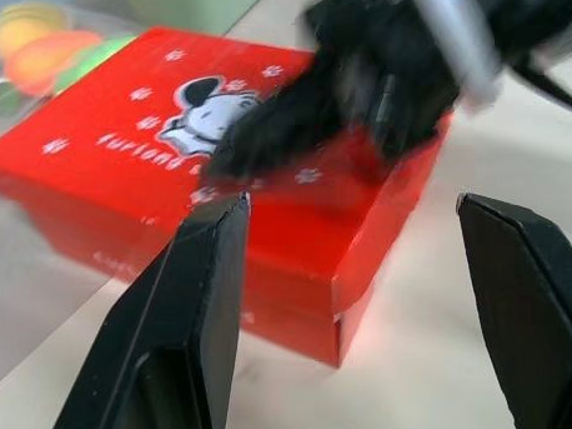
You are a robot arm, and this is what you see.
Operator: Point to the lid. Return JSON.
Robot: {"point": [154, 124]}
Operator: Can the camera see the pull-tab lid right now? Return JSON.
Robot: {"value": false}
